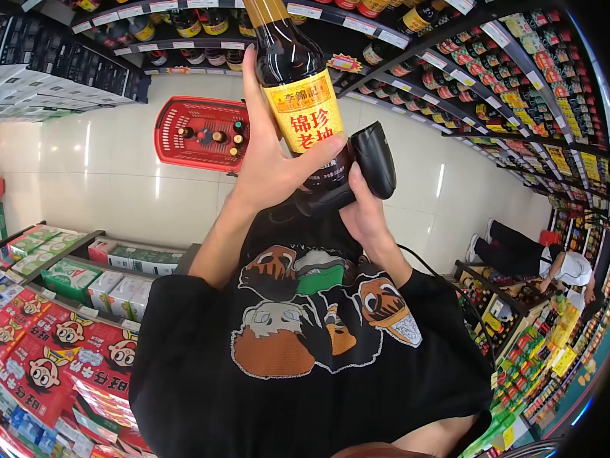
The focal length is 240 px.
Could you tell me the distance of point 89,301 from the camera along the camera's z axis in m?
0.64

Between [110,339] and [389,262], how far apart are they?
0.80 metres

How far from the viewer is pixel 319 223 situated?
41.7cm

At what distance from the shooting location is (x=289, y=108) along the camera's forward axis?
0.611ft

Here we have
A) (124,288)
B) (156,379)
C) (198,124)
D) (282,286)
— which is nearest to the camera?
(156,379)

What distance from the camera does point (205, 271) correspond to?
31.5 centimetres

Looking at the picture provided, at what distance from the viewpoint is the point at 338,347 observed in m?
0.21

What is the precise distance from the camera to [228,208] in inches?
10.40

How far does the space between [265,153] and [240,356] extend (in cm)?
19.7

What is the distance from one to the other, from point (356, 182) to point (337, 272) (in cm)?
13.5

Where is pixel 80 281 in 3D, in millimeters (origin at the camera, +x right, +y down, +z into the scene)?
(-949, 243, 632)

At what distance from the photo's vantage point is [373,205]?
0.28 meters

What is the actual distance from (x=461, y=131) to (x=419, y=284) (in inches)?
54.89

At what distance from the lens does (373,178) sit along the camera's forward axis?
0.837 feet

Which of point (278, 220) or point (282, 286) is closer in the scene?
point (282, 286)

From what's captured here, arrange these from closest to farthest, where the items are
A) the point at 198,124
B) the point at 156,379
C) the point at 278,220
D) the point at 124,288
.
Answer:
the point at 156,379 < the point at 278,220 < the point at 124,288 < the point at 198,124

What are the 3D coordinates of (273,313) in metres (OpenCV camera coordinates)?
(-0.036, 0.101, 0.265)

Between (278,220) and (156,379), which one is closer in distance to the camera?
(156,379)

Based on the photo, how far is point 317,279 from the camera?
31.6 cm

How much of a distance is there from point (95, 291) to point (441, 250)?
7.402 feet

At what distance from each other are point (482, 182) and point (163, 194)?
4.04 meters

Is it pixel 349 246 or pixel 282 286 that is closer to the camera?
pixel 282 286

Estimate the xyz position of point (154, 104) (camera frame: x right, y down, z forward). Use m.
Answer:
(-0.891, -0.762, 1.053)
